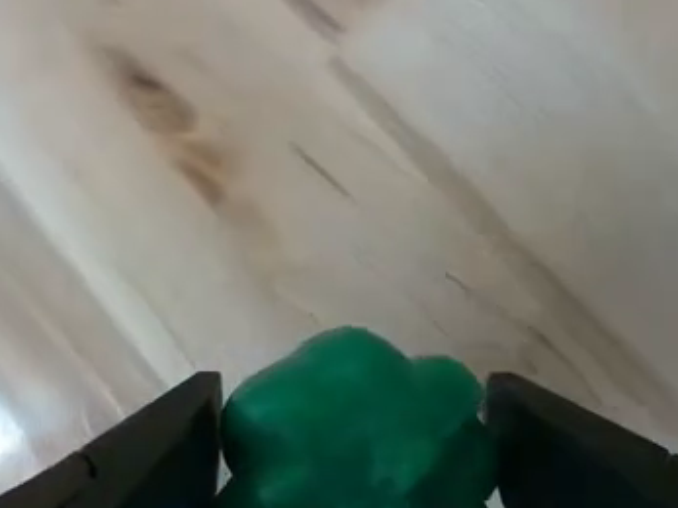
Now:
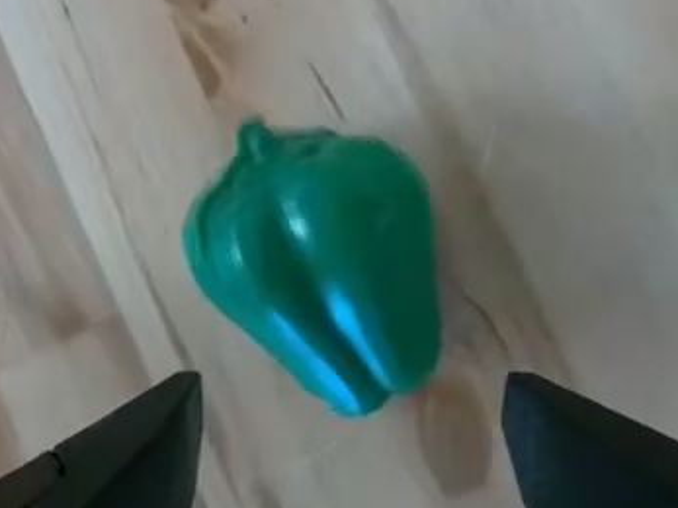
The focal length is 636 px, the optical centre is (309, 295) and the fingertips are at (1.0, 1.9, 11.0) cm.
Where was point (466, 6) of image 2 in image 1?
[421, 43]
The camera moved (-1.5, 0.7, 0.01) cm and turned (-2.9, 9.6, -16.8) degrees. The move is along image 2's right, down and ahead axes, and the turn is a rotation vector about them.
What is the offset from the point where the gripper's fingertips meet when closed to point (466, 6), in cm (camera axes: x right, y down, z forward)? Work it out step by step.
In image 1: (421, 43)
Lens distortion: small
Corrected for the turn = (421, 43) rotated by (2.9, -9.6, 16.8) degrees = (388, 40)
Parallax in x = 388 - 466 = -78 px
Pixels from centre = 388 - 309 = 79 px
Depth = (focal length · move right - pixels from centre · move ahead) / parallax = (636 · (-1.5) - 79 · 0.01) / (-78) = (-954 - 0.79) / (-78) = -954.79 / (-78) = 12.2 cm
Right of the camera = (x - centre x) · depth / focal length = (466 - 309) · 12.2 / 636 = 3.0 cm
Down from the camera = (y - centre y) · depth / focal length = (6 - 295) · 12.2 / 636 = -5.5 cm
Offset = (right, down, depth) - fingertips = (3.0, -5.5, 12.2) - (1.0, 1.9, 11.0) = (2.0, -7.4, 1.2) cm
Between the fingers? no
